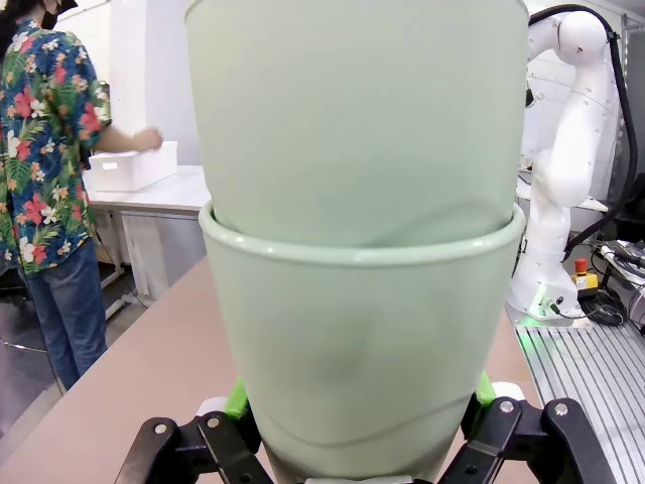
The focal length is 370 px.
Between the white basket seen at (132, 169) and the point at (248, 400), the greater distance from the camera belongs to the white basket seen at (132, 169).
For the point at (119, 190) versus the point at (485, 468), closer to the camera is the point at (485, 468).
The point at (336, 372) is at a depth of seven centimetres.
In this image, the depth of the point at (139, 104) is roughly one hundred sixty-five centimetres.
